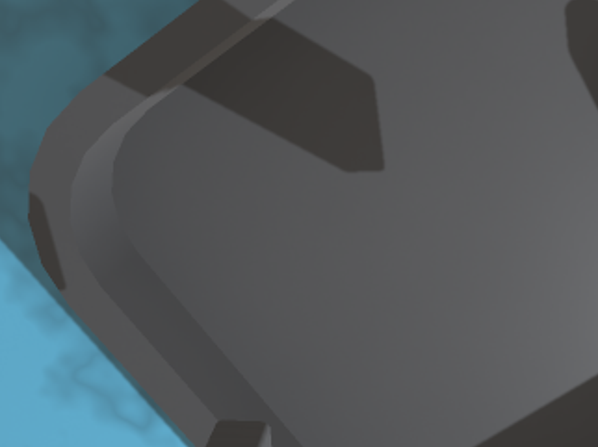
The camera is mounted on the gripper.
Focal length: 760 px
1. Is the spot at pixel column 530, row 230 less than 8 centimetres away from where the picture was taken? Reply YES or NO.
NO
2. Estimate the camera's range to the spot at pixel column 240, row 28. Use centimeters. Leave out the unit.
11.2
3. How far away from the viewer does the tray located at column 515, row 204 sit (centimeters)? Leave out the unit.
12.9
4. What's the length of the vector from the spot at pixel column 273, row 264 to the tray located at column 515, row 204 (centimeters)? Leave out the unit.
4.5
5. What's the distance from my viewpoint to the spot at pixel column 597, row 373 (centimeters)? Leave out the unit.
13.6
